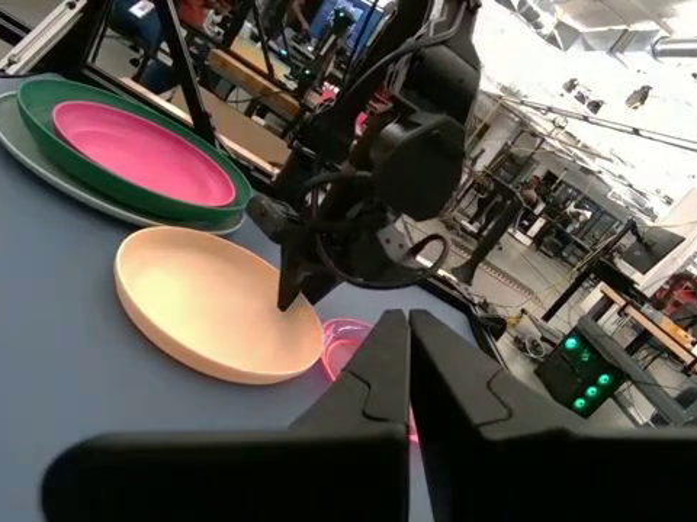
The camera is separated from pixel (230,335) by 38 centimeters.
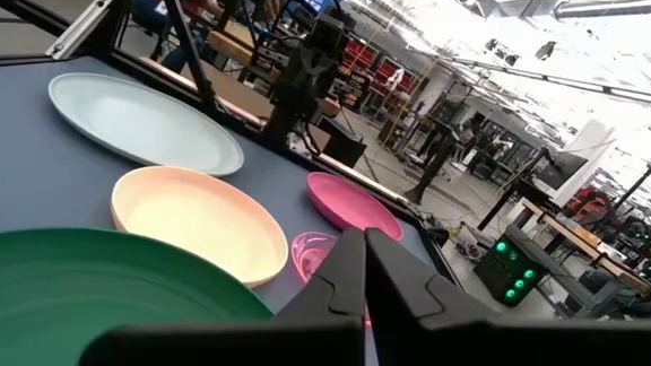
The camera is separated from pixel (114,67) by 66 centimeters.
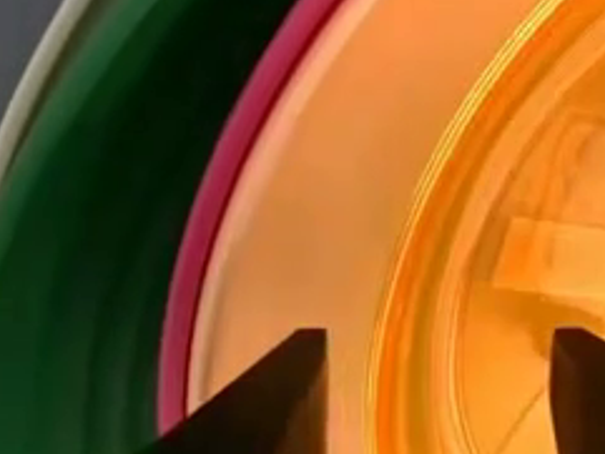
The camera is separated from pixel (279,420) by 8 centimeters.
